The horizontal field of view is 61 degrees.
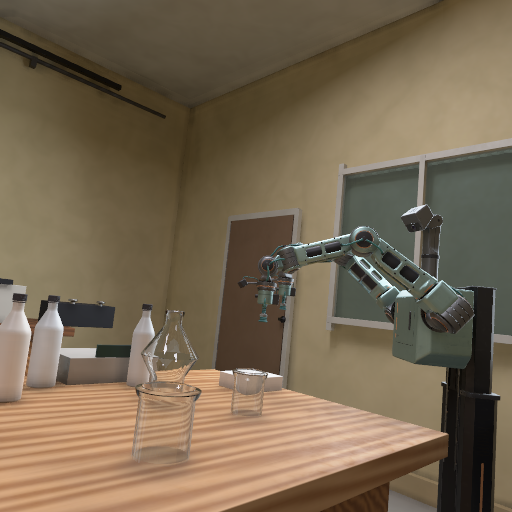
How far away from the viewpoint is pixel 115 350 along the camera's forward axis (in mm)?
1387

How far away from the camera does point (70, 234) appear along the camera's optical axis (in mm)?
4510

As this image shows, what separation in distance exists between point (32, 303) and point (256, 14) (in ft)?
11.155

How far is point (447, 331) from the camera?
1359mm

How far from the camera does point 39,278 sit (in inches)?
168.93

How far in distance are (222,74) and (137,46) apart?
0.912 metres

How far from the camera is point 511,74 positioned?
2.868 meters

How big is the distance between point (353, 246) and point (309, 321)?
2383mm

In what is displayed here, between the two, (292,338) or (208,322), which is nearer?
(292,338)

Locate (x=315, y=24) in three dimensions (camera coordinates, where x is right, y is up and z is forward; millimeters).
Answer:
(514, 2001, 3727)

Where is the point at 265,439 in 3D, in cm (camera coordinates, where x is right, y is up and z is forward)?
(2.1, -40.5, 95.1)

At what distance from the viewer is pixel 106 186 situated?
4795mm

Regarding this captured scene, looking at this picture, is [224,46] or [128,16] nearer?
[128,16]

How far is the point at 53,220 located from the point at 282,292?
3.395 metres

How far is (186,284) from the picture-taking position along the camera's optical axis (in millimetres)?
5076

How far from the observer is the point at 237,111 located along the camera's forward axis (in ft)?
16.068

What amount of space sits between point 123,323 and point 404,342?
3.937 m

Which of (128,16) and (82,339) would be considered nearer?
(128,16)

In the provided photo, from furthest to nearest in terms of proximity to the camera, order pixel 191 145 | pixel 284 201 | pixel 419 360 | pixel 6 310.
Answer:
pixel 191 145, pixel 284 201, pixel 6 310, pixel 419 360

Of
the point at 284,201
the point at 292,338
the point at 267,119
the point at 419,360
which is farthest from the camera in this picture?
the point at 267,119

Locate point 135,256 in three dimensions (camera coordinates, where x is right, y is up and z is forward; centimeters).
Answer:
(-140.7, -0.6, 503.5)

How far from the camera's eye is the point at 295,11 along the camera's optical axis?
11.781ft

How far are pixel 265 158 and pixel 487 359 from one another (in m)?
3.317
